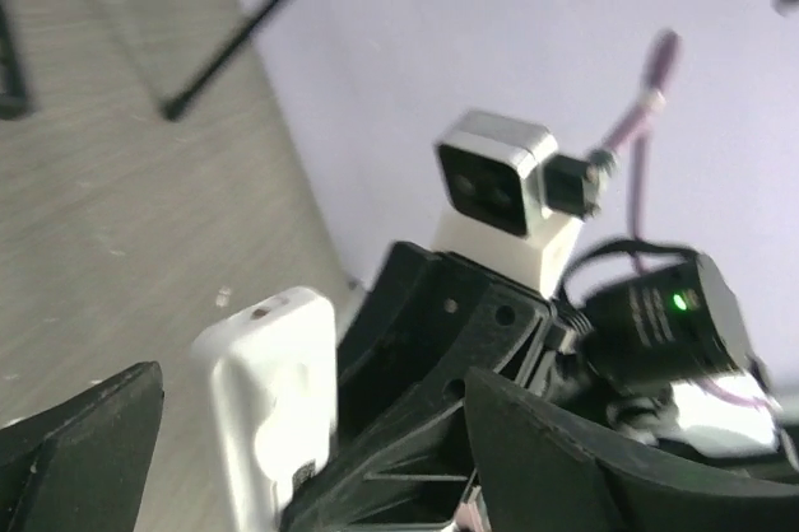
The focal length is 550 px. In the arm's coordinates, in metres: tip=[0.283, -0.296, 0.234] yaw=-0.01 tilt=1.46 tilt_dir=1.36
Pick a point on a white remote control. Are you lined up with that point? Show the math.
White remote control: pixel (266, 350)
Going straight down, the gripper lands at: (247, 386)
Gap right in the picture ≈ 0.000 m
Gap up in the picture ≈ 0.010 m
Picture right, in the arm's axes = (cos(yaw), sin(yaw)) = (cos(-0.01), sin(-0.01)) = (1.000, -0.010)
Picture up, in the arm's axes = (-sin(yaw), cos(yaw)) = (0.010, 1.000)
Move = gap right × picture right + gap up × picture up = 0.000 × (1.000, -0.010) + 0.010 × (0.010, 1.000) = (0.000, 0.010) m
Goal = tip + move = (0.283, -0.296) + (0.000, 0.010) = (0.283, -0.286) m
Distance to move = √(0.000² + 0.010²) = 0.010 m
Lined up (within 0.02 m)? 0.010 < 0.02, so yes
